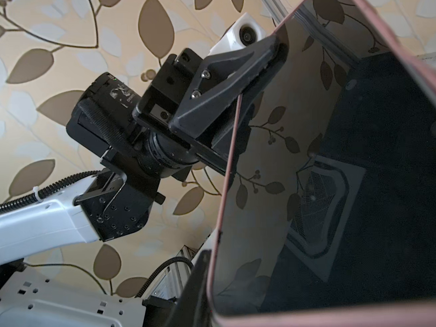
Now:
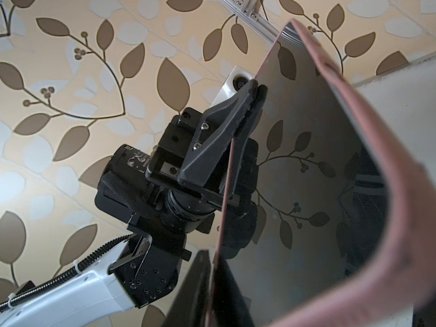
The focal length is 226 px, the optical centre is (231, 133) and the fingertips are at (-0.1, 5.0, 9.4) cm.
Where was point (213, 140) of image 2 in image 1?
[218, 93]
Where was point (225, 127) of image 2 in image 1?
[234, 82]
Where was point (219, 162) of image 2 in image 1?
[218, 117]
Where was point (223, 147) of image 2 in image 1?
[227, 102]
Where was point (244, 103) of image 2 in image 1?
[261, 59]
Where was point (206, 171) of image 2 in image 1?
[203, 123]
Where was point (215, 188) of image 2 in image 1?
[208, 142]
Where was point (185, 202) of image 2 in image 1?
[168, 148]
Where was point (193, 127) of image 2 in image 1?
[191, 72]
